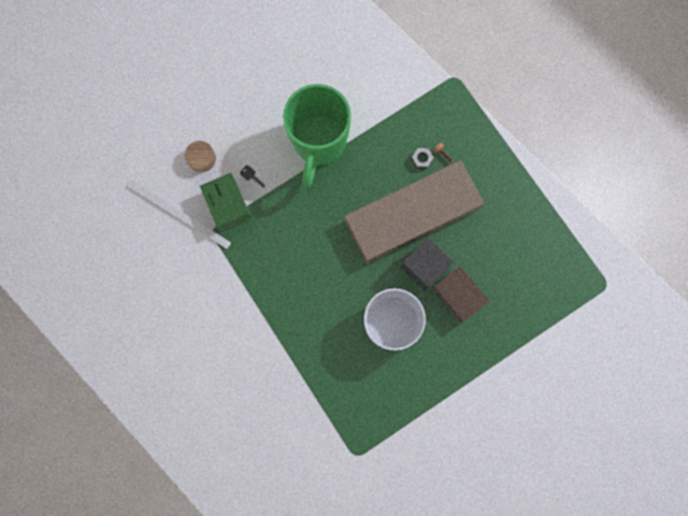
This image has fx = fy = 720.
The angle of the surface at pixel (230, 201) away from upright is 90 deg.
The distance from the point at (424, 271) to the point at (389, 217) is 9 centimeters.
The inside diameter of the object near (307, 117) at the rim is 8 centimeters.
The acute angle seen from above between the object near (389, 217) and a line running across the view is 26 deg.
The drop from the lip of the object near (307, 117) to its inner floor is 9 centimeters.
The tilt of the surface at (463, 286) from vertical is 90 deg.
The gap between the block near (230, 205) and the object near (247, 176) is 1 centimeter.
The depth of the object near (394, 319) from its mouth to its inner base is 6 centimeters.
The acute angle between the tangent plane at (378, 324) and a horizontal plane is 0 deg.
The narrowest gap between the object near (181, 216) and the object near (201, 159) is 6 centimeters.
